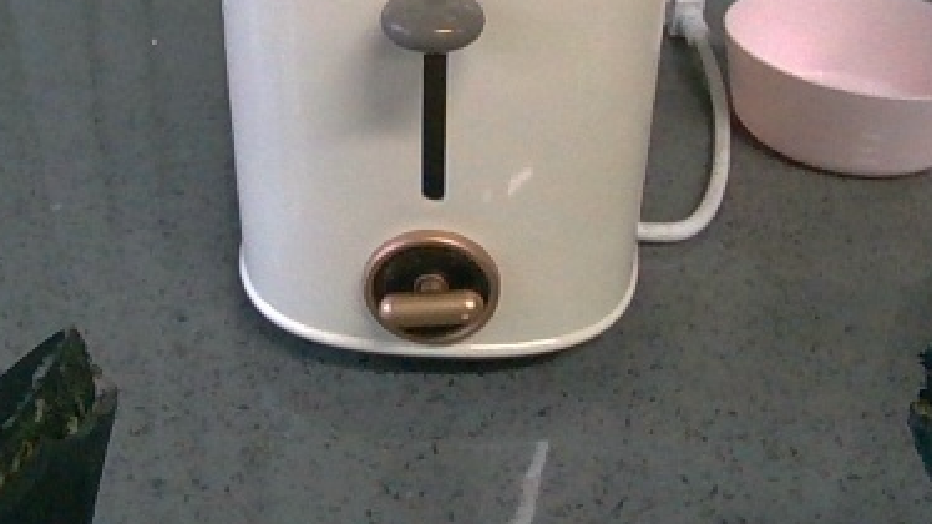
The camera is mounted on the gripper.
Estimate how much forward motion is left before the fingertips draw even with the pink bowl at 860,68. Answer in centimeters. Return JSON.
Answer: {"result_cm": 35.6}
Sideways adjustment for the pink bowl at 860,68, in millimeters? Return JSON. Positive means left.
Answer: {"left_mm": -215}
